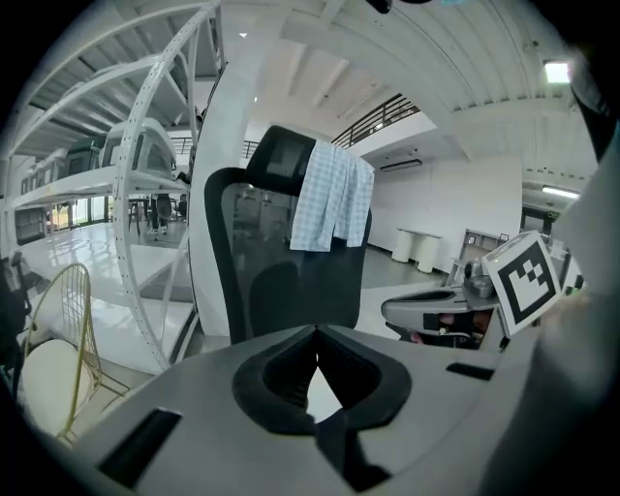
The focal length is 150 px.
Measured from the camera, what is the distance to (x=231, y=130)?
59.4 cm

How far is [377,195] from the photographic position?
3785 millimetres

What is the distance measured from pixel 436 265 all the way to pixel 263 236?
329.7 cm

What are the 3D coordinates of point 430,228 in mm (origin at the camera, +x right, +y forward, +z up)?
(2416, 2491, 473)

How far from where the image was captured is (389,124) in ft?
6.85

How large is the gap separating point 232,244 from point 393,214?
385.0cm

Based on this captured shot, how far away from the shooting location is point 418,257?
2.75 metres

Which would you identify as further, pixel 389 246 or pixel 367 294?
pixel 389 246

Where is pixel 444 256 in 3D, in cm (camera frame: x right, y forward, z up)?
(252.3, 223.9, -9.3)

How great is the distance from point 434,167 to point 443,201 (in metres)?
0.79

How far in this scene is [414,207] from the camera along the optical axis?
2809 mm

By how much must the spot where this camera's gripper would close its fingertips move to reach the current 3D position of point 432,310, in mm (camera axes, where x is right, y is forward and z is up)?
(113, 7, -6)

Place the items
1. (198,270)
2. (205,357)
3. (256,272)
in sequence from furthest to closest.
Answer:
1. (198,270)
2. (256,272)
3. (205,357)

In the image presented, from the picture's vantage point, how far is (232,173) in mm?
296

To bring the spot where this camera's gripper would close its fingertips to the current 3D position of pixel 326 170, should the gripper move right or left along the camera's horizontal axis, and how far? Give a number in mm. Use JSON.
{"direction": "right", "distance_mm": 31}

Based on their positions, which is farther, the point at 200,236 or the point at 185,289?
the point at 185,289

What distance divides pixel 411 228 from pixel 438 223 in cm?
62.7

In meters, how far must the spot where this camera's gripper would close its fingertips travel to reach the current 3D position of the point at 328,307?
0.36

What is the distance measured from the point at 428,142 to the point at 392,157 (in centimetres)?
107.3

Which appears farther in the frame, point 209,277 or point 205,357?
point 209,277

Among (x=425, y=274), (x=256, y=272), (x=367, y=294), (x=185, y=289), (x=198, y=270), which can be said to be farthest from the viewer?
(x=425, y=274)

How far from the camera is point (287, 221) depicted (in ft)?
1.20

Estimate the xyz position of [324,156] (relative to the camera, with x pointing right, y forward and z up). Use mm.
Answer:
(32, 344, 249)

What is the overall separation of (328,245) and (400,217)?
3538 mm

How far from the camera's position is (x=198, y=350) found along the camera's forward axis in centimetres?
70.4

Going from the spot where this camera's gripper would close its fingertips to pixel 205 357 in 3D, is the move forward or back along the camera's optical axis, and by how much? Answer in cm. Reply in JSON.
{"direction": "back", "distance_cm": 5.4}

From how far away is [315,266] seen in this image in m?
0.41
